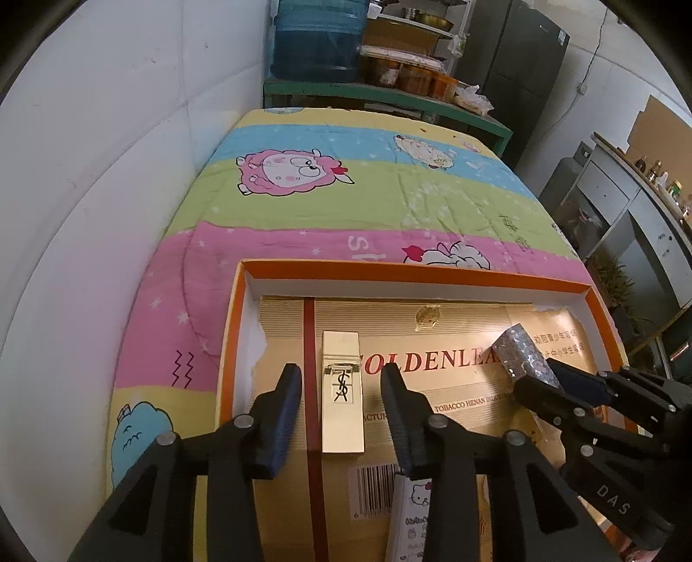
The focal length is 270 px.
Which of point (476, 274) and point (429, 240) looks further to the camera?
point (429, 240)

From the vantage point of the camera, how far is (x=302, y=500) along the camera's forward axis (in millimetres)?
95

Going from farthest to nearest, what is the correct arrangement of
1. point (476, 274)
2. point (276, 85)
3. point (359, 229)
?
point (276, 85) → point (359, 229) → point (476, 274)

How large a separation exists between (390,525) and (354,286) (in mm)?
129

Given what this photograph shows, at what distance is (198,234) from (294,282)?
4.02 inches

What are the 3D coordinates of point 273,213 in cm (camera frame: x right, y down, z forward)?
(-5.7, -7.2, 20.5)

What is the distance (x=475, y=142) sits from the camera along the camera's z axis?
1.435ft

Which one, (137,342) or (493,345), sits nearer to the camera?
(137,342)

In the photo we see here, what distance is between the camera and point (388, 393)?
10.3cm

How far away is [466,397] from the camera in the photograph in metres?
0.134

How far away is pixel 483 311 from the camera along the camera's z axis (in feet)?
0.562

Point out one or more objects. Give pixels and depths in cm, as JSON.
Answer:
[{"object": "gold case", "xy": [342, 391], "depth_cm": 11.0}, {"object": "dark red strip", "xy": [312, 389], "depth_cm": 12.7}, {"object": "orange-rimmed tray", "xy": [414, 269], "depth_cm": 14.5}]

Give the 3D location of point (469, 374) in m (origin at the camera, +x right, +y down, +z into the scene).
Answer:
(0.076, 0.044, 0.143)

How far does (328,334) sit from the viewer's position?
0.425 ft

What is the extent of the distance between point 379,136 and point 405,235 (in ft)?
0.757

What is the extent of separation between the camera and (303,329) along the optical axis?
14.7 centimetres

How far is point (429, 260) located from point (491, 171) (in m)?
0.296

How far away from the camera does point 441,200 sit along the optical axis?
0.830 ft
